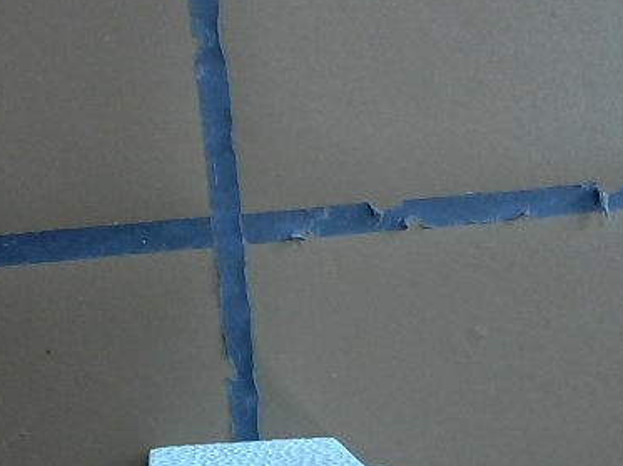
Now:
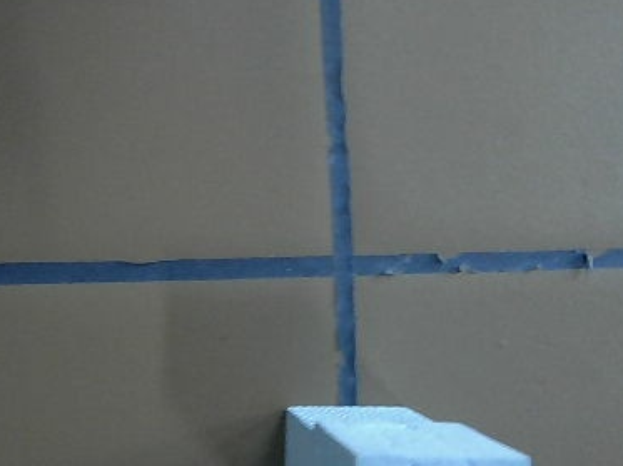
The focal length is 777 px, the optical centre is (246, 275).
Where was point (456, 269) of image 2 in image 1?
[401, 225]
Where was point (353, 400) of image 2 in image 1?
[253, 431]
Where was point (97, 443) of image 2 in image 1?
out of view
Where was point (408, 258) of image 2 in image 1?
[326, 212]
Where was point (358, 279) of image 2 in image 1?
[251, 249]
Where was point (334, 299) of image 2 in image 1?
[216, 282]
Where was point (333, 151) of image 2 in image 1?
[202, 60]
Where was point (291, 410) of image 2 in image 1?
[154, 454]
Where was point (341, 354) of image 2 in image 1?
[232, 363]
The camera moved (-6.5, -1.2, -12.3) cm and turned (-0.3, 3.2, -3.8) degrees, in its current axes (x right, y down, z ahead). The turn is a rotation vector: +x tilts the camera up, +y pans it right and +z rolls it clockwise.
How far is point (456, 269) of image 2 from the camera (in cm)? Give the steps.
In image 1: (401, 225)
Lens distortion: small
With the camera's turn undone = (401, 225) rotated by (0.3, -3.2, 3.8) degrees = (359, 230)
Parallax in x = 359 - 456 = -97 px
Pixels from centre = 359 - 246 = 113 px
Depth = (focal length * move right - pixels from centre * move ahead) / parallax = (777 * (-6.5) - 113 * (-12.3)) / (-97) = (-5050.5 - (-1389.9)) / (-97) = -3660.6 / (-97) = 37.7 cm
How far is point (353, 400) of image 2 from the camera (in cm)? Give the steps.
In image 1: (253, 431)
Lens distortion: small
With the camera's turn undone = (253, 431) rotated by (0.3, -3.2, 3.8) degrees = (199, 426)
Parallax in x = 199 - 353 = -154 px
Pixels from centre = 199 - 246 = -47 px
Depth = (focal length * move right - pixels from centre * move ahead) / parallax = (777 * (-6.5) - (-47) * (-12.3)) / (-154) = (-5050.5 - 578.1) / (-154) = -5628.6 / (-154) = 36.5 cm
